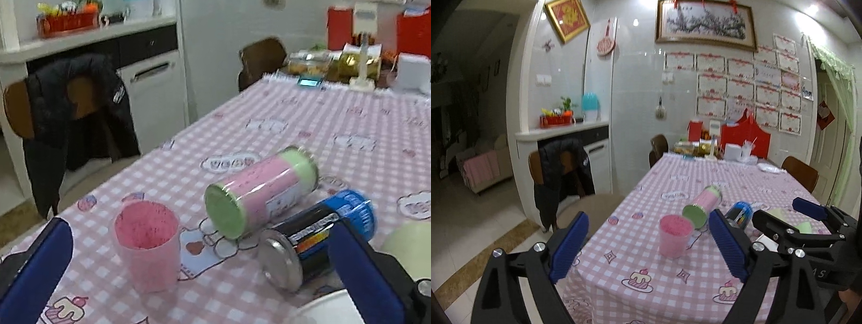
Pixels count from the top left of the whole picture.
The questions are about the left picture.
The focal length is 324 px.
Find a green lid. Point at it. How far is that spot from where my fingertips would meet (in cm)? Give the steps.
Where the fingertips would meet: at (201, 220), depth ~ 12.9 cm
Green lid: at (228, 212), depth ~ 33.1 cm
Ahead = object depth - fingertip depth = 33.1 - 12.9 = 20.2 cm
Right of the fingertips ~ 3.0 cm
Down from the fingertips ~ 4.9 cm
Total distance = sqrt(ahead**2 + right**2 + down**2) = sqrt(20.2**2 + 3.0**2 + 4.9**2) = 21.0 cm
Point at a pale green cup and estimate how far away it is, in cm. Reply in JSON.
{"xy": [422, 253], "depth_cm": 19.8}
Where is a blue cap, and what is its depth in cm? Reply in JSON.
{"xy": [357, 214], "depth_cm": 27.6}
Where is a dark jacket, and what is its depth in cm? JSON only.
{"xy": [75, 115], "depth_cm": 103.9}
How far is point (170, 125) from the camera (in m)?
1.725
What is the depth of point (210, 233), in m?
0.357
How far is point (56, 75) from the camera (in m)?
0.963
